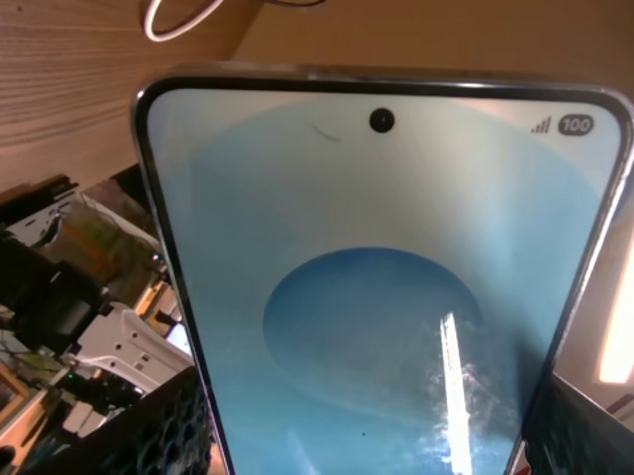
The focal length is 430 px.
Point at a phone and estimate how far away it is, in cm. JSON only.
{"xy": [383, 203], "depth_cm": 6.6}
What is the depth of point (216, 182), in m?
0.065
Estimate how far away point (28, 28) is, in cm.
33.8
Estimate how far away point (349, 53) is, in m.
0.815
